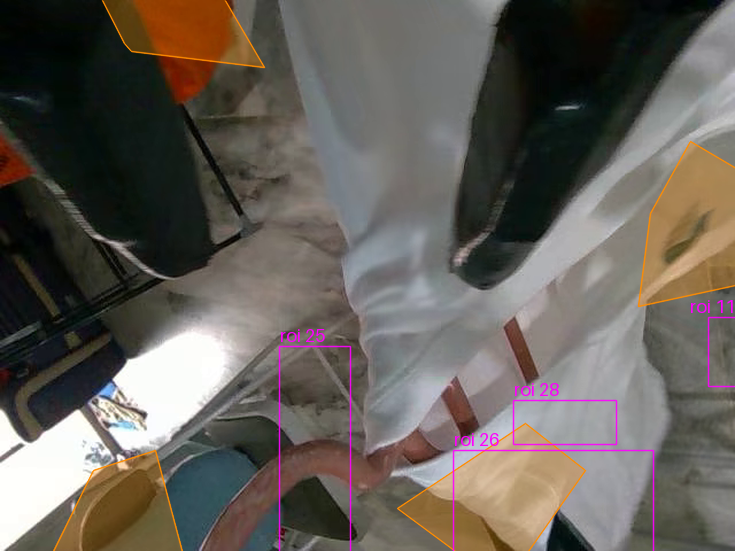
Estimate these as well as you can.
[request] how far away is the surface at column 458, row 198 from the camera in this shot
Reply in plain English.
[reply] Maybe 9.2 cm.
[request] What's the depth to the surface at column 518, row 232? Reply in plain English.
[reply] About 7.3 cm.
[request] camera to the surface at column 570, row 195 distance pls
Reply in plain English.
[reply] Its depth is about 6.6 cm.
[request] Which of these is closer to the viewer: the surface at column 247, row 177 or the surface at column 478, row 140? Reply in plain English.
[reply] Looks like the surface at column 478, row 140.
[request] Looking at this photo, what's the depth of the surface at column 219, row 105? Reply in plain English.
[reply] 108.6 cm from the camera.
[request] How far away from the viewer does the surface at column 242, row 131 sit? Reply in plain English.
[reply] I'd say 108.7 cm.
